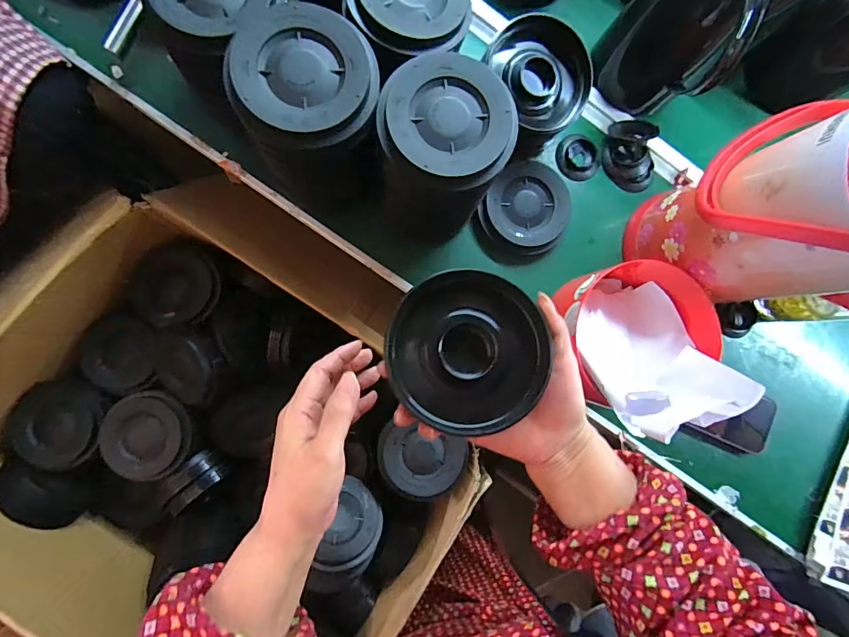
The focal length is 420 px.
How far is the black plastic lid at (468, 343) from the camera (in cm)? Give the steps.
Endpoints: (468, 269), (468, 438)
Real size ≈ 13.0 cm
Size in the image = 438 - 269 = 169 px
Distance = focal length · real size / size in the image = 420 · 13.0 / 169 = 32.3 cm
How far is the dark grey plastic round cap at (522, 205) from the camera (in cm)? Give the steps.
Endpoints: (524, 160), (524, 264)
Real size ≈ 13.2 cm
Size in the image = 264 - 160 = 104 px
Distance = focal length · real size / size in the image = 420 · 13.2 / 104 = 53.3 cm
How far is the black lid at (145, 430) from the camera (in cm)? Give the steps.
Endpoints: (97, 435), (193, 435)
Real size ≈ 13.5 cm
Size in the image = 193 - 97 = 96 px
Distance = focal length · real size / size in the image = 420 · 13.5 / 96 = 59.1 cm
